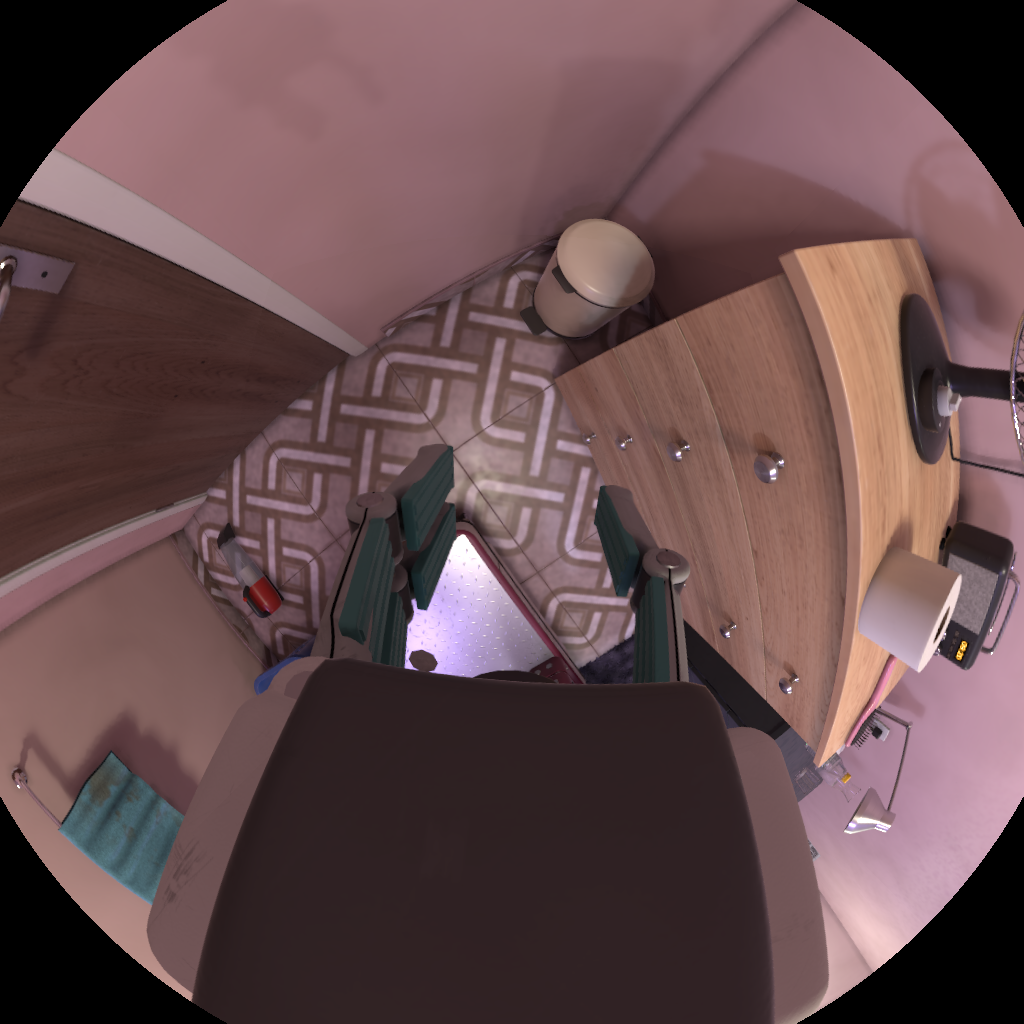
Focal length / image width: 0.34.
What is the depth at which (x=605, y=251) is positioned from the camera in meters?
0.629

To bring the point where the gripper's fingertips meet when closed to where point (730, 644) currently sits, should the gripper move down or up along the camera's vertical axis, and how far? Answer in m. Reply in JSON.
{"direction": "down", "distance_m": 0.300}

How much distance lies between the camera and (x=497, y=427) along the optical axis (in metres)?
1.082

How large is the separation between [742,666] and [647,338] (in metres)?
0.714

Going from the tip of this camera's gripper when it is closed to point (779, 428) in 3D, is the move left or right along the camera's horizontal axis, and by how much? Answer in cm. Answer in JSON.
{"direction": "right", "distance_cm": 27.5}

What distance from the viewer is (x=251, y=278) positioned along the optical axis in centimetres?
34.9

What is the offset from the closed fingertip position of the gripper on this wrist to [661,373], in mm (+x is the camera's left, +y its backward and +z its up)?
(-215, -327, 206)

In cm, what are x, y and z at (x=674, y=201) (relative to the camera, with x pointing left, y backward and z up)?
(-41.5, -58.4, 79.3)

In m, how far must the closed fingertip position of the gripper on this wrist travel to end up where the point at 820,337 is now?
0.273

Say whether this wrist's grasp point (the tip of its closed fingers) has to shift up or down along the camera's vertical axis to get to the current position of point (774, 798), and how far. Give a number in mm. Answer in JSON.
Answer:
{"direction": "down", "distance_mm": 33}

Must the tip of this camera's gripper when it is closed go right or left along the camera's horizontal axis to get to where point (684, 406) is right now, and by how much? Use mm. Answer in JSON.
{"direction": "right", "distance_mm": 243}

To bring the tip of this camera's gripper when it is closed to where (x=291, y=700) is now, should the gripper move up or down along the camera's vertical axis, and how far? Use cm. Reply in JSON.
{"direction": "down", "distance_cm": 2.4}

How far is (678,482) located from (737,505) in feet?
0.538

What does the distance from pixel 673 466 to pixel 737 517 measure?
0.166m

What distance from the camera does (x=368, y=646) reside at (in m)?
0.060

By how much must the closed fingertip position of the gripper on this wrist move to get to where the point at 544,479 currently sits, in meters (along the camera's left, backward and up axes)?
(-0.101, -1.006, 0.108)

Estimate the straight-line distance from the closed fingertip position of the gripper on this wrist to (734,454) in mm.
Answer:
391

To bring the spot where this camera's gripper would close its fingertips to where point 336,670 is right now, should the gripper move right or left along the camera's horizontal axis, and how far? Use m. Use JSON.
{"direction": "left", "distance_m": 0.017}

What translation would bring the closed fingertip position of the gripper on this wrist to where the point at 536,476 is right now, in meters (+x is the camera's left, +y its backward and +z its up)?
(-0.074, -1.001, 0.117)

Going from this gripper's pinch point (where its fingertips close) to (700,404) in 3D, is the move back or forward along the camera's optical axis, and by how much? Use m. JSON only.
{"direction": "forward", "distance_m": 0.277}
